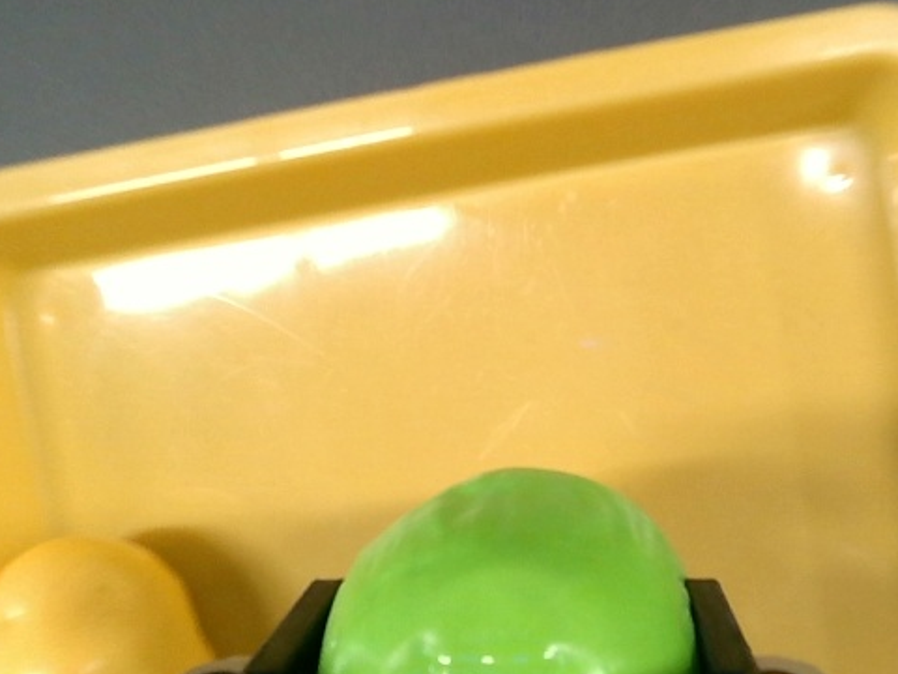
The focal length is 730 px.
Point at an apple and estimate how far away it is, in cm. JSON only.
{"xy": [507, 643], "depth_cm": 11.8}
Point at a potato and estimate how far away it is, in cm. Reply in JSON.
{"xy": [75, 643], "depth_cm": 18.4}
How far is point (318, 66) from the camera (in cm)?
22.9
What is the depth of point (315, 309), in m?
0.232
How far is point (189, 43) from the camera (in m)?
0.231
